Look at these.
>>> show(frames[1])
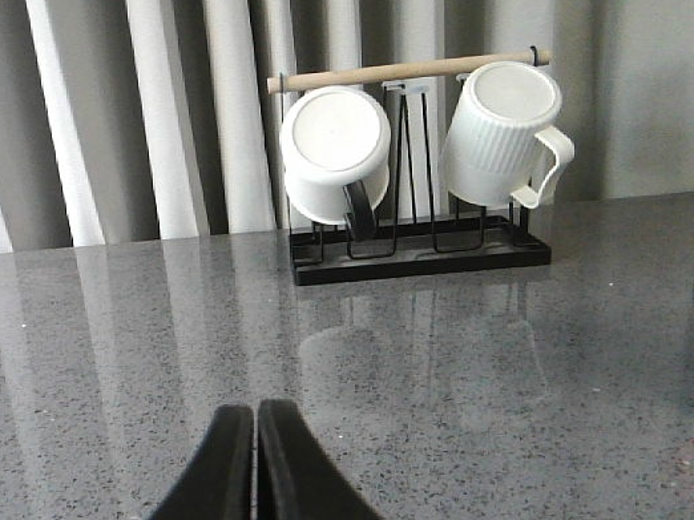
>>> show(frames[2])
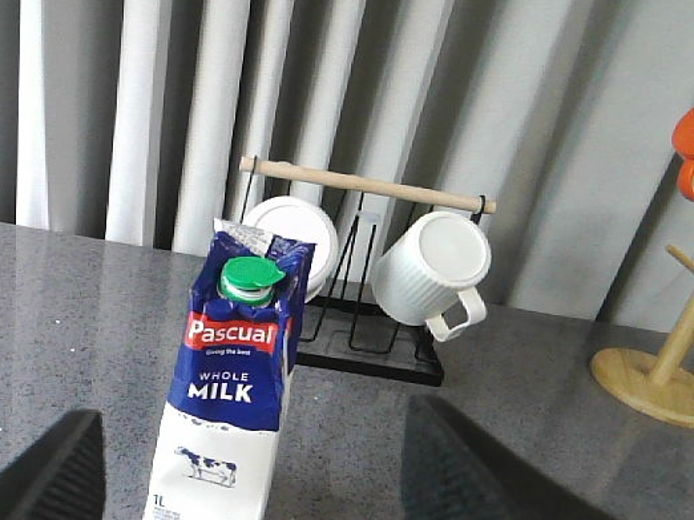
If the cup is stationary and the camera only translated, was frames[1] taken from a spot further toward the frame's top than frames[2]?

no

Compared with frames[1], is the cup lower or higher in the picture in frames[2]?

lower

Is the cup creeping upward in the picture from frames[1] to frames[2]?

no

